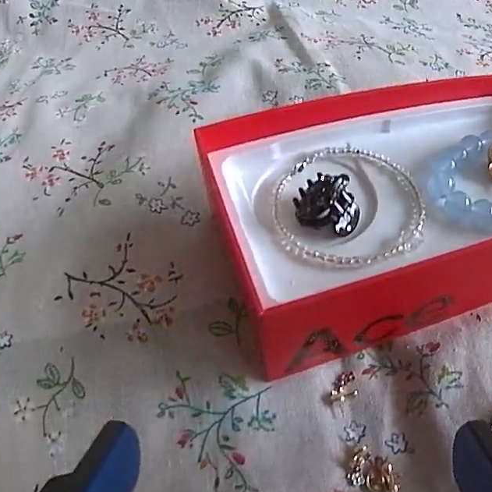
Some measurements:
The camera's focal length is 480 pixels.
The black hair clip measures 2.6cm across.
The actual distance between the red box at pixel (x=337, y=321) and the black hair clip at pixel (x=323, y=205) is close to 4.7cm.
